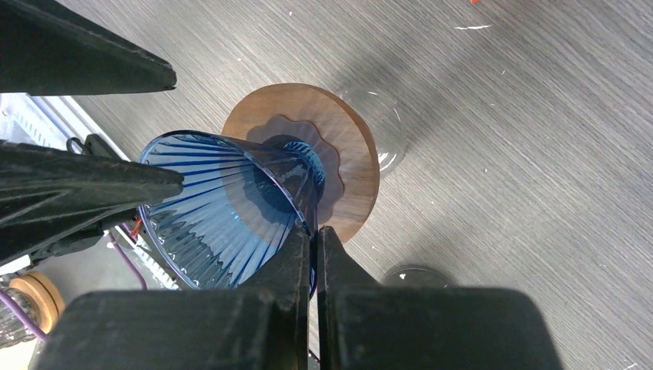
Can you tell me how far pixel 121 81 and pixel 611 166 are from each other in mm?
320

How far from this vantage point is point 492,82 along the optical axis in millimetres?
260

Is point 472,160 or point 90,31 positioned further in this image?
point 472,160

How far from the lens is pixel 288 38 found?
31.7 centimetres

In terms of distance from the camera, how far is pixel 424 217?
315 millimetres

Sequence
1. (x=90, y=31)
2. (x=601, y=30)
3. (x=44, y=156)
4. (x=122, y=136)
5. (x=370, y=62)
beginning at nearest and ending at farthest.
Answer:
1. (x=44, y=156)
2. (x=90, y=31)
3. (x=601, y=30)
4. (x=370, y=62)
5. (x=122, y=136)

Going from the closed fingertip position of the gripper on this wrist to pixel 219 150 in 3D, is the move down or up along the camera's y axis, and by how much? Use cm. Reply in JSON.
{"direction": "up", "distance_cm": 3.6}

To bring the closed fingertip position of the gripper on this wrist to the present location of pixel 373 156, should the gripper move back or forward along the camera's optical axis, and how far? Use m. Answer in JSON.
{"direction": "forward", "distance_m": 0.020}

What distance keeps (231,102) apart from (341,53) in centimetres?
13.6

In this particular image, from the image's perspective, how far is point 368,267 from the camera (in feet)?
1.168

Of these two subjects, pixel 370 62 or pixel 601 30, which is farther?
pixel 370 62

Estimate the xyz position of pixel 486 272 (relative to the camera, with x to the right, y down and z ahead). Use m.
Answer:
(0.152, 0.077, 0.306)

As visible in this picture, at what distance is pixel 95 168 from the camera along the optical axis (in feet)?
0.344

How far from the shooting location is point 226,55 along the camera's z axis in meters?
0.350

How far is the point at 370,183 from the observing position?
17.1 centimetres

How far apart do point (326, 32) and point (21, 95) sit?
517 mm

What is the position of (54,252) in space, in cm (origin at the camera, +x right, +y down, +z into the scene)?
(-28.4, 6.7, 34.8)

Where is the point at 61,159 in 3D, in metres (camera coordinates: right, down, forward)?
(-0.078, -0.009, 0.098)

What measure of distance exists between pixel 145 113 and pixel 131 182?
359 mm

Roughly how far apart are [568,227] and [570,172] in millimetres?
46

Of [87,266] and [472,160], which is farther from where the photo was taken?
[87,266]

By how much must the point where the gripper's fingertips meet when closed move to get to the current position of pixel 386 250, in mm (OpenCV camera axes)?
(68, 45, 192)

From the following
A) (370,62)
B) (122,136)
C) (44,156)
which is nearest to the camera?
(44,156)

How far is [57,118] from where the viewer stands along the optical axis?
0.494m

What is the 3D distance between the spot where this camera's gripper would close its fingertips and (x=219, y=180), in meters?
0.060

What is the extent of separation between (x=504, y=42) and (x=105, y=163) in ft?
0.893

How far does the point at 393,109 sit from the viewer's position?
29.7cm
